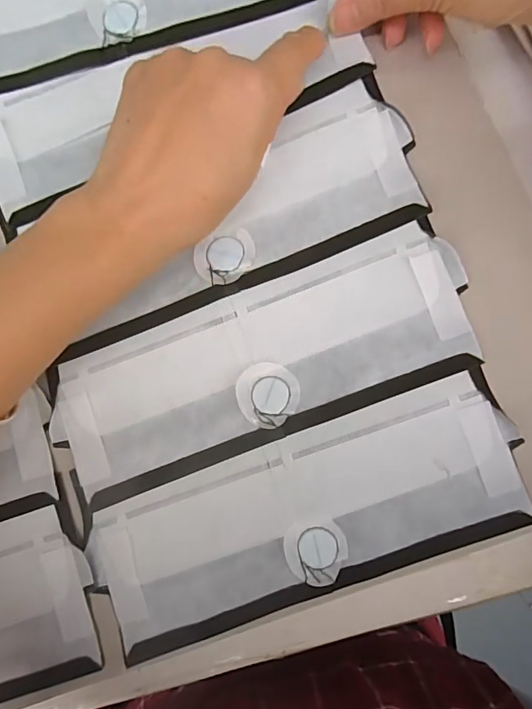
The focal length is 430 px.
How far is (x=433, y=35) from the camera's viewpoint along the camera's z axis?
25.1 centimetres

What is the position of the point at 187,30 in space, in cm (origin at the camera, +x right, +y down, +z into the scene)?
(-4.7, -19.3, 26.3)

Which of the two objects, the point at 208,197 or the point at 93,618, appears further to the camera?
the point at 93,618

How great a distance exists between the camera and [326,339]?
0.25m

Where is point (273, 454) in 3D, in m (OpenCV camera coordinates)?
(0.005, 0.057, 0.243)

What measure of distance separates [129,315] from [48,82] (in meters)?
0.15

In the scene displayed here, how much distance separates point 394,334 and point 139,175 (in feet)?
0.51

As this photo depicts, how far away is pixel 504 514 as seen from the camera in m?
0.23

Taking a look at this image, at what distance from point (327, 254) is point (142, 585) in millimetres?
212

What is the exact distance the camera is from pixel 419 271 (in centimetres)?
24.7

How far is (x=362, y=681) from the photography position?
0.838 feet

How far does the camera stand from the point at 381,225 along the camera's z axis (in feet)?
0.82

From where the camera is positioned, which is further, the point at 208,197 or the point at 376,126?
the point at 376,126

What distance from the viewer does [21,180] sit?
261 mm

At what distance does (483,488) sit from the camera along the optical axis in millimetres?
235

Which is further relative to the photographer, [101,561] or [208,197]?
[101,561]

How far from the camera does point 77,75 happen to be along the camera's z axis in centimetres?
26.6

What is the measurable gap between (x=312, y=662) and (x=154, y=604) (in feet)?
0.39

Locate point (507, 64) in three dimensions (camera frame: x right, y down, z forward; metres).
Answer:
(0.155, -0.186, 0.282)

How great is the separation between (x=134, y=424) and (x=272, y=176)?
16.5 cm

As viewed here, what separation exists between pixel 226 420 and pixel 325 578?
10.0cm
